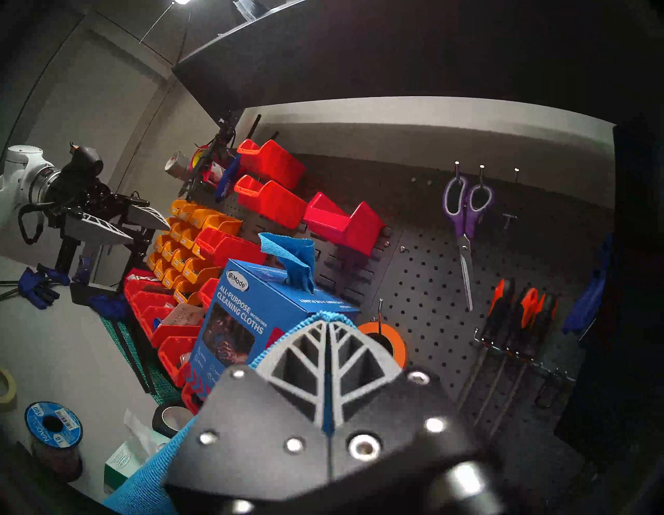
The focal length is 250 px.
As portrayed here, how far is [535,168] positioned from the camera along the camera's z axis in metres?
0.50

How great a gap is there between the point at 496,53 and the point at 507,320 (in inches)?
17.91

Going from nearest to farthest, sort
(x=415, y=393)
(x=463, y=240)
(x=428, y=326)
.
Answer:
(x=415, y=393) → (x=463, y=240) → (x=428, y=326)

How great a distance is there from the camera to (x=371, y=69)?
1.773 ft

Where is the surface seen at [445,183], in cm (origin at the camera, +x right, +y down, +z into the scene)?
(23.6, -14.6, 49.0)

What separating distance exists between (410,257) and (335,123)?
2.015 feet

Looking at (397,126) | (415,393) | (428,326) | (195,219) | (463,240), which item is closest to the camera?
(415,393)

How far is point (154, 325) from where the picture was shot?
62.7 centimetres

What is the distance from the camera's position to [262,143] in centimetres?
106.0

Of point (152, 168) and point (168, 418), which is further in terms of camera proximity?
point (152, 168)

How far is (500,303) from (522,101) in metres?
0.41

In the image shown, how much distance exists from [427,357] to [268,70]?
83.7 cm

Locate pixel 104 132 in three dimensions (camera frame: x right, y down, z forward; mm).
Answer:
(-1857, -1025, 1734)

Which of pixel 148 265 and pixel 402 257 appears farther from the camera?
pixel 148 265

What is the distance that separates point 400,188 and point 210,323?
0.46 meters

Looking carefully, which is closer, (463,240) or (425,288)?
(463,240)

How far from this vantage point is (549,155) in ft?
1.60

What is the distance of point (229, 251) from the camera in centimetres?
58.5

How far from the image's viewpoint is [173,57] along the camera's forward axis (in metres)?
1.91

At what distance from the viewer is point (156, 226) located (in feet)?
1.14

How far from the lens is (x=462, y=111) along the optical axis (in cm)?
62.8

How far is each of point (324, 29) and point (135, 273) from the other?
0.94 metres

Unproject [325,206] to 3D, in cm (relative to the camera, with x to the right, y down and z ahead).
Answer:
(-0.5, -9.9, 50.7)
